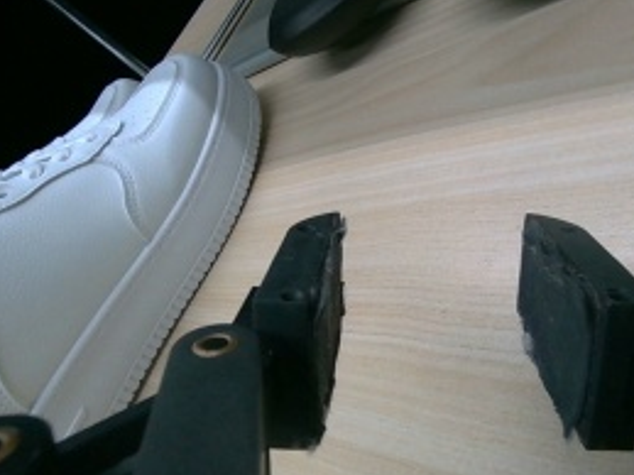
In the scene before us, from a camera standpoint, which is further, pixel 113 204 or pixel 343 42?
pixel 343 42

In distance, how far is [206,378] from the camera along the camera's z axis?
6.6cm

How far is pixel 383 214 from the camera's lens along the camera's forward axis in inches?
7.68

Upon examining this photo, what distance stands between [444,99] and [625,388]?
6.18 inches

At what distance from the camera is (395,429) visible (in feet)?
0.469

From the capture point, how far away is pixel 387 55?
257mm

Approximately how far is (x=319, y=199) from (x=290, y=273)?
152 millimetres

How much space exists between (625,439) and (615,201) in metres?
0.077

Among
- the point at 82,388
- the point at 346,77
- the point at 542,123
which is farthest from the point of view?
the point at 346,77

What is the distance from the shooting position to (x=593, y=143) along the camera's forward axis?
0.142 m

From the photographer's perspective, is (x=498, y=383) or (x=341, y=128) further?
(x=341, y=128)

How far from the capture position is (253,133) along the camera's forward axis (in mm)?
299

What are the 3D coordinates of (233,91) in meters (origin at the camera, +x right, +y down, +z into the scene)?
(-0.046, -0.082, 0.306)

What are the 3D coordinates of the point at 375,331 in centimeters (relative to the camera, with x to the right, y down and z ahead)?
(1.9, 3.0, 16.7)

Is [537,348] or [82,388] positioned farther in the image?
[82,388]

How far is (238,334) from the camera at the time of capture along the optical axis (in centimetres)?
7.4

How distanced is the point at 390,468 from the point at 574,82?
129 mm

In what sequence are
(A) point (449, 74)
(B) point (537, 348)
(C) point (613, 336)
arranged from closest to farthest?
(C) point (613, 336), (B) point (537, 348), (A) point (449, 74)

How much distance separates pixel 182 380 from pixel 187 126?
23.1 centimetres

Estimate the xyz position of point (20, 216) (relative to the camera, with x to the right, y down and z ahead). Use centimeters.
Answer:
(-12.3, -0.9, 23.8)

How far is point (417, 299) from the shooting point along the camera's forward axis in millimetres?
161

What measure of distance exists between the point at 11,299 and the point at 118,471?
0.184 meters

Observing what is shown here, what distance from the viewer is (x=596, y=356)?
6.8 centimetres
